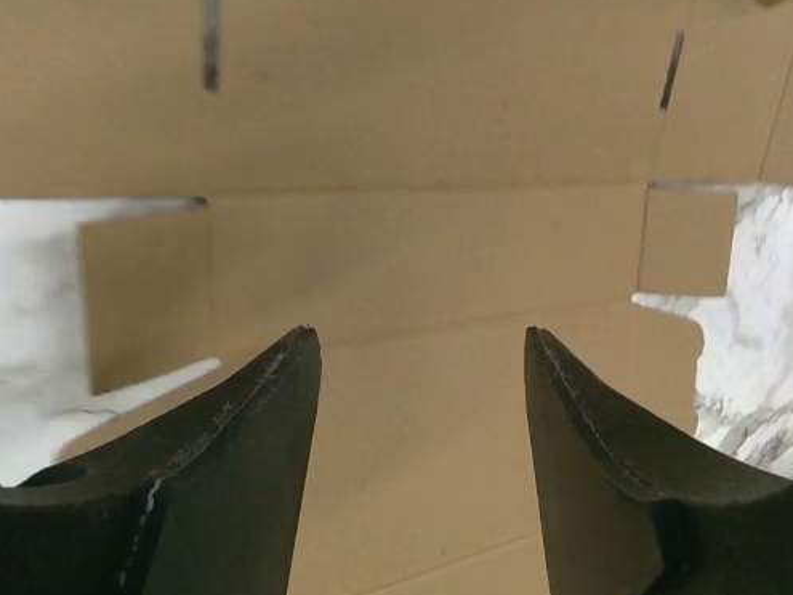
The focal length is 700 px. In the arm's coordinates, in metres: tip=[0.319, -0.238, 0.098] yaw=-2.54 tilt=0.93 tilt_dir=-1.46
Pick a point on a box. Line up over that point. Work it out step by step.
Box: pixel (406, 55)
Where the gripper would land: (292, 298)
Error right in the picture ≈ 0.035 m
Error up in the picture ≈ 0.076 m
Picture right, in the arm's axes = (cos(yaw), sin(yaw)) = (cos(-2.54), sin(-2.54)) = (-0.824, -0.566)
Picture up, in the arm's axes = (-sin(yaw), cos(yaw)) = (0.566, -0.824)
Move = error right × picture right + error up × picture up = 0.035 × (-0.824, -0.566) + 0.076 × (0.566, -0.824) = (0.014, -0.082) m
Target = tip + move = (0.319, -0.238) + (0.014, -0.082) = (0.333, -0.320) m
Length of the move = √(0.014² + (-0.082)²) = 0.083 m
Lined up before moving (within 0.02 m)? 0.083 ≥ 0.02, so no
